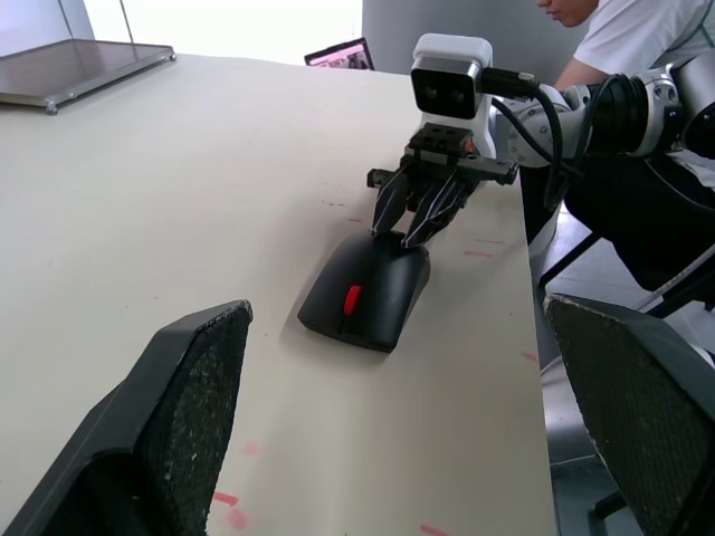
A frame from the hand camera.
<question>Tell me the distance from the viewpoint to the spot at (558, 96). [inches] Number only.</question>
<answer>13.2</answer>
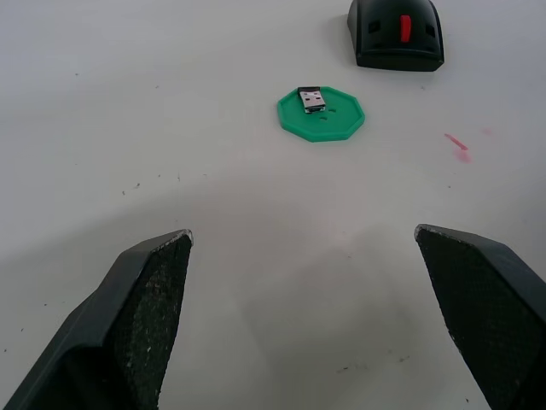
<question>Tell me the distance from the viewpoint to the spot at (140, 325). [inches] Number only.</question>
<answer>2.6</answer>
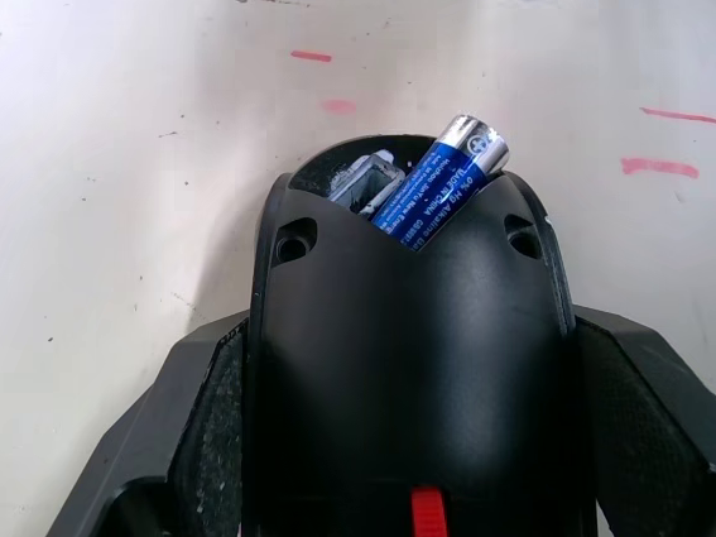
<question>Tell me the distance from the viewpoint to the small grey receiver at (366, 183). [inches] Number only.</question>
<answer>3.9</answer>
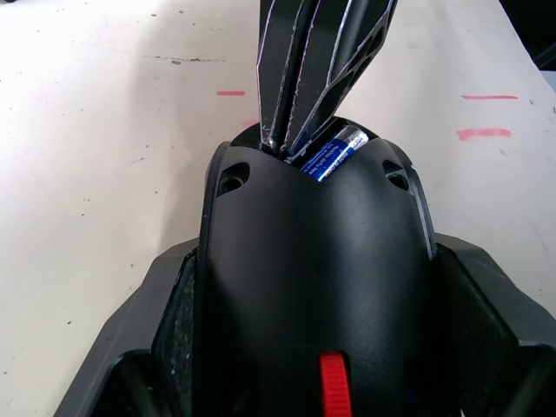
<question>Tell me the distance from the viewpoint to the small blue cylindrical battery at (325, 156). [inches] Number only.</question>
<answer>3.4</answer>
